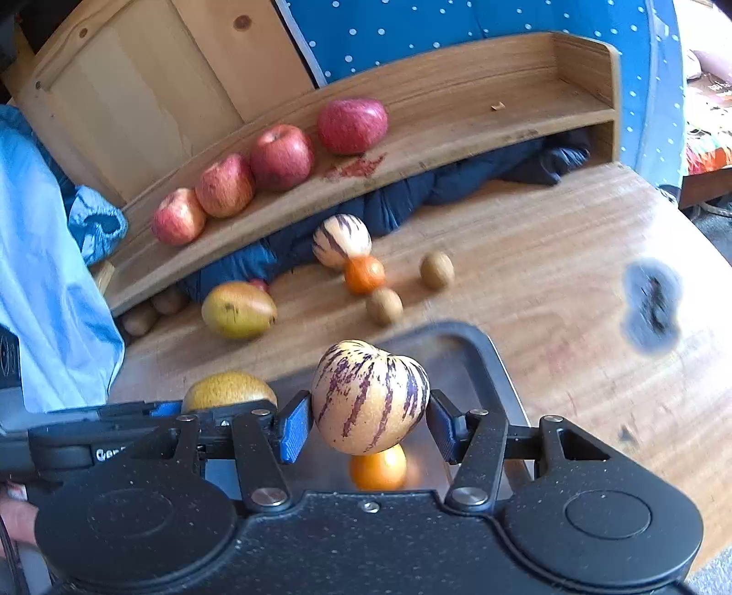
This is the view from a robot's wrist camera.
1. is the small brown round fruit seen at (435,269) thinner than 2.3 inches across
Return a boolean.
true
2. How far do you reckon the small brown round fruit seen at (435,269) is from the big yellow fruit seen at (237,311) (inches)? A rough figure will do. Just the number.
7
